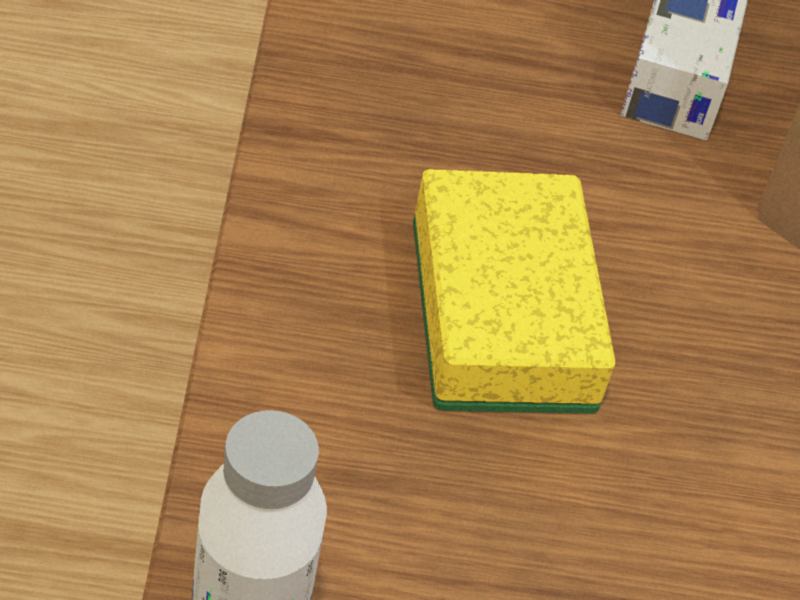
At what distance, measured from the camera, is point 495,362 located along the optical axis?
0.732m

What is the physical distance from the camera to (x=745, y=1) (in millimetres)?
892

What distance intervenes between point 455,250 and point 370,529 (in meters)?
0.127

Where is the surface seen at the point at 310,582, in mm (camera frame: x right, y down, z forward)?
(-31, 98, 637)

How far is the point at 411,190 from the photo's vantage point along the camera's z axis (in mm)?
833

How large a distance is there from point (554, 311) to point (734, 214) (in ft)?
0.466

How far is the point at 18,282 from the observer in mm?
1638

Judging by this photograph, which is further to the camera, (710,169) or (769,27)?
(769,27)

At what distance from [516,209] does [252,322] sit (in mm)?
123

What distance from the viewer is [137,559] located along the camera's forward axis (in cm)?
146.9

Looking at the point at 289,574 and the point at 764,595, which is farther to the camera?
the point at 764,595

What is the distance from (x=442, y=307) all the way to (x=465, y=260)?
0.028m

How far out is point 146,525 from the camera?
149.1 cm

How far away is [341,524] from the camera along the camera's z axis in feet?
2.331

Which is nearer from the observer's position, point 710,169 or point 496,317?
point 496,317

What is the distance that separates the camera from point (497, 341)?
73.7 cm

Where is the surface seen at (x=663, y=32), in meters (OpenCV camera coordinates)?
(0.124, -0.126, 0.869)

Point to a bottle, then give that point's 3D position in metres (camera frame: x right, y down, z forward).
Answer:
[261, 514], at (-0.045, 0.069, 0.596)
